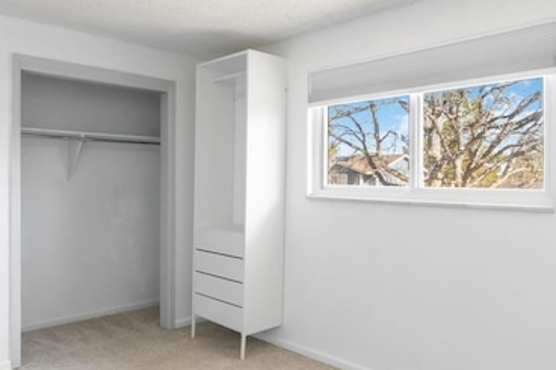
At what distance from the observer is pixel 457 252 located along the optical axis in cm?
291

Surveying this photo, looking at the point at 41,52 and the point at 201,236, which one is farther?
the point at 201,236

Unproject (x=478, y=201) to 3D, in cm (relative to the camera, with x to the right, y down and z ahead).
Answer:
(112, 10, 290)

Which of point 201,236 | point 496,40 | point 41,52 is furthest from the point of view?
point 201,236

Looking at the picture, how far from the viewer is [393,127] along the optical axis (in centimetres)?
338

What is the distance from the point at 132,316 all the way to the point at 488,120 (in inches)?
134

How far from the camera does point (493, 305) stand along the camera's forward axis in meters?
2.78

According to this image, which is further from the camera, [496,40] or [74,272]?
[74,272]

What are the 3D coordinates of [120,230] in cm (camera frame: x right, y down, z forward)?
(-157, 45, 461)

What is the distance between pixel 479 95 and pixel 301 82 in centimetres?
126

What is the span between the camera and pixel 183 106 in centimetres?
422

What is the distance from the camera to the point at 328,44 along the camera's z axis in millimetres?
3551

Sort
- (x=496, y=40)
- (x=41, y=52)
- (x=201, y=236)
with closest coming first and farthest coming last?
(x=496, y=40)
(x=41, y=52)
(x=201, y=236)

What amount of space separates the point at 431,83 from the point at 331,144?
2.98 feet

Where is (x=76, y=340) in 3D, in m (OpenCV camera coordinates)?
(-1.64, 1.26, 3.71)

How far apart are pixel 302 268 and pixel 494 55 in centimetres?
189

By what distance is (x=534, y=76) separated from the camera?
2.67 metres

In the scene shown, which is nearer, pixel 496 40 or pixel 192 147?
pixel 496 40

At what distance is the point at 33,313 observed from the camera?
3.97 m

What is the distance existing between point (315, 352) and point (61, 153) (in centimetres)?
276

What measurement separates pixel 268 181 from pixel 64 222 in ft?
6.50

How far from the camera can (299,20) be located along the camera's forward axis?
3.38 meters

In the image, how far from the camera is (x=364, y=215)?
10.9 ft
